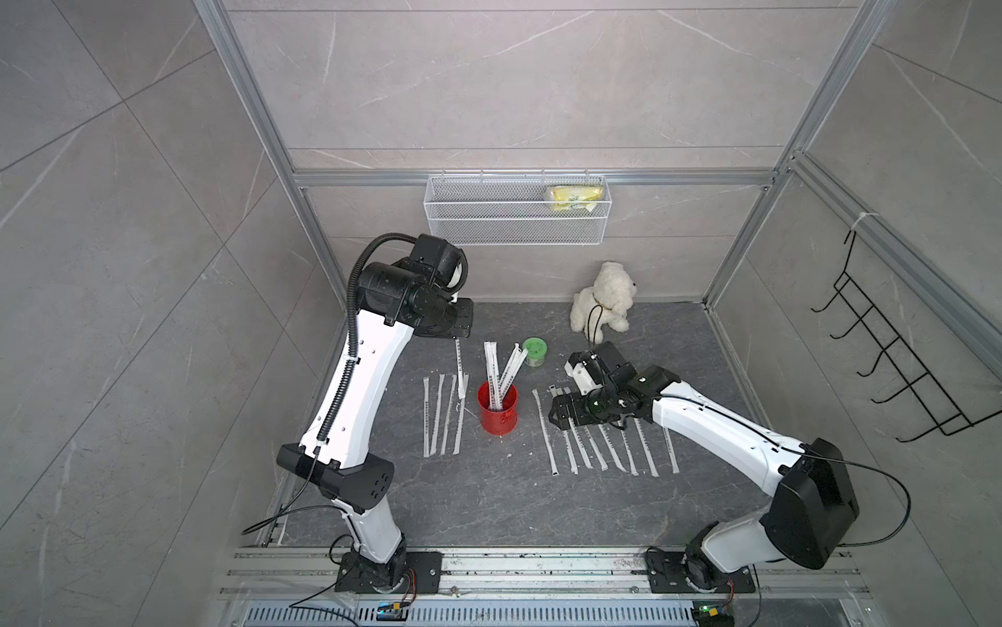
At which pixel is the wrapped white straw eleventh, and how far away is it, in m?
(440, 393), 1.008 m
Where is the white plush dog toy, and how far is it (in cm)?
(612, 291), 99.3 cm
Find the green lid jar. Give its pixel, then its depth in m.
(537, 347), 1.051 m
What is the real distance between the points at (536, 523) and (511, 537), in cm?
6.0
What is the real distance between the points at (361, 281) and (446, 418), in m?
0.581
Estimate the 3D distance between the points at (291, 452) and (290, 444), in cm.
0.9
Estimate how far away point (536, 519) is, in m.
0.819
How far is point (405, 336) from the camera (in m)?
0.465
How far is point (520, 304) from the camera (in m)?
1.228
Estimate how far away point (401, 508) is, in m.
0.836
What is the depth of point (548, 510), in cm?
83.2
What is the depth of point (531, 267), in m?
1.170
